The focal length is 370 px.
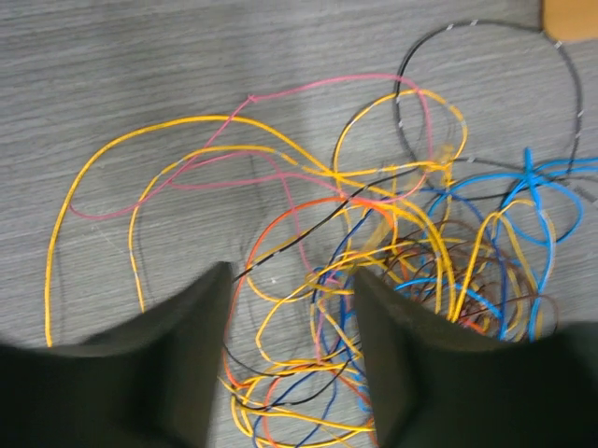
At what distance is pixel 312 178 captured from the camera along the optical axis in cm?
20.7

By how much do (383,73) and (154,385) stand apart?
187 millimetres

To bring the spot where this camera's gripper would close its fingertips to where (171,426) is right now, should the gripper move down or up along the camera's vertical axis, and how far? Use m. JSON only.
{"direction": "down", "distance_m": 0.021}

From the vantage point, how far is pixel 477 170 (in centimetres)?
22.8

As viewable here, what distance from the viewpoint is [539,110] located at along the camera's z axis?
223mm

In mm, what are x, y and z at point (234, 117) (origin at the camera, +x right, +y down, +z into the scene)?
(-34, -55, 187)

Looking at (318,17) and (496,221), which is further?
(496,221)

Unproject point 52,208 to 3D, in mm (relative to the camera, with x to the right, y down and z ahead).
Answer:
(-125, -9, 184)

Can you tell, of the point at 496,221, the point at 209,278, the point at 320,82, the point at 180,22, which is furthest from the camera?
the point at 496,221

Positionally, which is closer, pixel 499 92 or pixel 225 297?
pixel 225 297

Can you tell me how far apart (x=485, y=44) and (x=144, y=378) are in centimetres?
23.1

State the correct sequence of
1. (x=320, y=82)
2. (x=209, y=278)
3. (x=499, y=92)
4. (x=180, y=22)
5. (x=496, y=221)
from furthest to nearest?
(x=496, y=221) → (x=499, y=92) → (x=320, y=82) → (x=180, y=22) → (x=209, y=278)

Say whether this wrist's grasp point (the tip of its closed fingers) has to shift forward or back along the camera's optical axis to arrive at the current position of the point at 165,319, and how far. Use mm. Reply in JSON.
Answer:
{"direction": "back", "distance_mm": 64}

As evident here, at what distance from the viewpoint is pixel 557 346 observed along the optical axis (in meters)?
0.034

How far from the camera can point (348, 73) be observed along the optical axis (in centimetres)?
19.2

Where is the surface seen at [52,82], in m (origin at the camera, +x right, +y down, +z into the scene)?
(-0.113, -0.066, 0.166)

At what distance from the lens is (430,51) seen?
19.7cm

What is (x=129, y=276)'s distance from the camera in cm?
20.4

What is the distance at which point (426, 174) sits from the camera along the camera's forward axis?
22.0 cm

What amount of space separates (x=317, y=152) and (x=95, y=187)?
0.381 ft

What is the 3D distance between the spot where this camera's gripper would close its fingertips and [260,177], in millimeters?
70

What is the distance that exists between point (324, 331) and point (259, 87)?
157 millimetres

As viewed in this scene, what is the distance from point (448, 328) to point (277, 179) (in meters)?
0.139

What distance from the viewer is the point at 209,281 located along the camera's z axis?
11.5 centimetres

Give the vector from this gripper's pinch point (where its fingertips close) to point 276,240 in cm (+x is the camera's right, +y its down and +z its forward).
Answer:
(-1.1, -1.0, 6.6)

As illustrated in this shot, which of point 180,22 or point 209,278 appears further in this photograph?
point 180,22

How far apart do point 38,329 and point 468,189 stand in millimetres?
267
